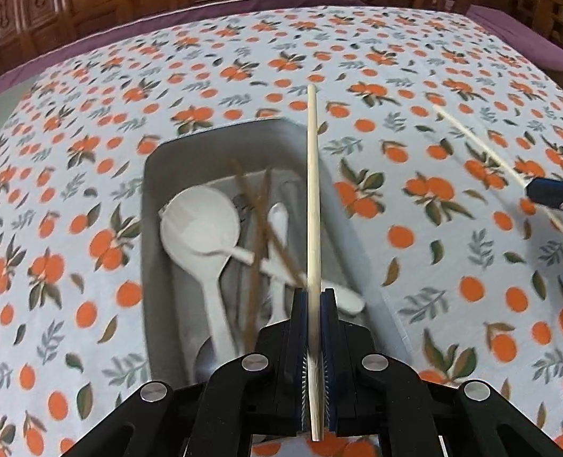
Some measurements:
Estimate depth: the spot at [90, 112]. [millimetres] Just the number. 375
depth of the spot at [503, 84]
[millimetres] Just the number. 381
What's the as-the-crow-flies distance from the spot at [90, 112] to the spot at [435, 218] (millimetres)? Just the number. 437
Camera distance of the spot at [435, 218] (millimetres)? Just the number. 245
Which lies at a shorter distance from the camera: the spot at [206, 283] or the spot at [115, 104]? spot at [206, 283]
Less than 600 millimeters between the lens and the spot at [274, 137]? yep
